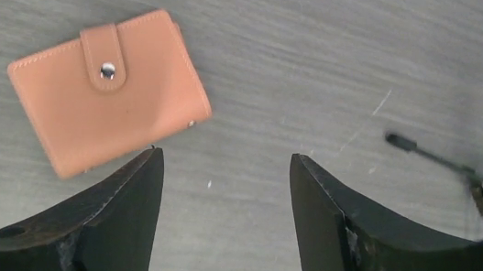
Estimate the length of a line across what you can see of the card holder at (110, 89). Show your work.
Actual span ≈ 10.5 cm
Edges: (32, 125), (188, 55)
Span in the image = √((188 - 32)² + (125 - 55)²) = 171 px
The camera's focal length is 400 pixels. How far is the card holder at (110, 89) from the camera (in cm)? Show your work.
Depth = focal length · actual span / span in the image = 400 · 10.5 / 171 = 24.6 cm
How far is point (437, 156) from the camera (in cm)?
36.8
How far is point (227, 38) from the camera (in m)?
0.297
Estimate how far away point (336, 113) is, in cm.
33.0
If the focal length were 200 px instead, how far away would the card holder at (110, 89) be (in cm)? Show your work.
Depth = focal length · actual span / span in the image = 200 · 10.5 / 171 = 12.3 cm
